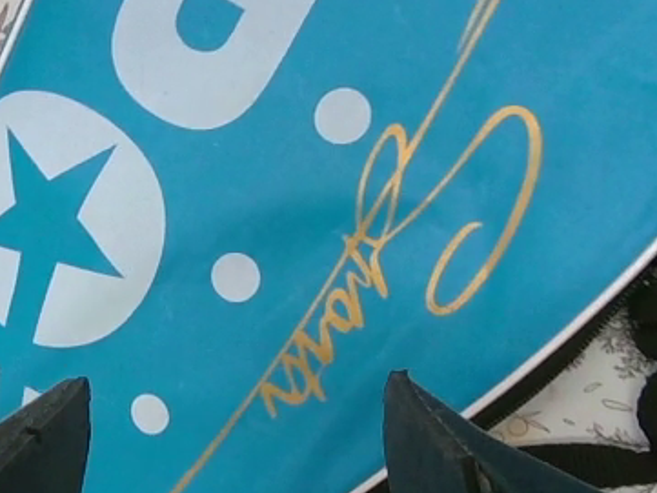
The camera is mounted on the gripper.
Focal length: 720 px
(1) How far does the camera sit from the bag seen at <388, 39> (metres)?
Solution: 0.244 m
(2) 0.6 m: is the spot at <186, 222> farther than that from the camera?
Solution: no
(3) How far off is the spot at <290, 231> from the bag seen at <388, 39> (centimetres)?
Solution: 7.1 cm
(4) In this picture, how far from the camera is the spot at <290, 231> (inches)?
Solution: 10.0 in
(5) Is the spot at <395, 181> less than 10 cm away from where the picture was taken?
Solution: no
